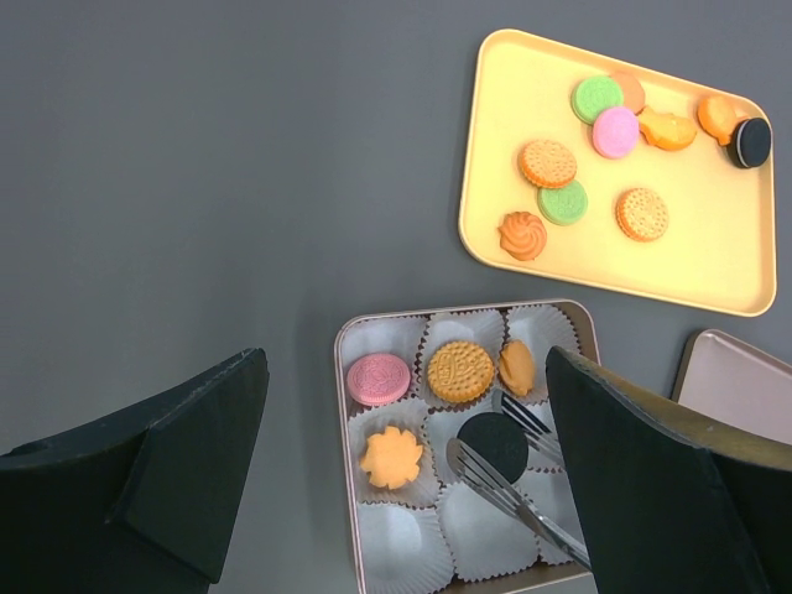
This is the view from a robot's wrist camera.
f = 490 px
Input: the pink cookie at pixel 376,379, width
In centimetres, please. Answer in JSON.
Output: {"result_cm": 4}
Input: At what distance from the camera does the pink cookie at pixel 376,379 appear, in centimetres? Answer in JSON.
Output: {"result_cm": 34}
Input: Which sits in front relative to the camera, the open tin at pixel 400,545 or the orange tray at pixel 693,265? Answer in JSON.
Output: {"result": "open tin"}
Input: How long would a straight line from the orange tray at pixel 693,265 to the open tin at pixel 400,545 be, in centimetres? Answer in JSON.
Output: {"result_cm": 35}
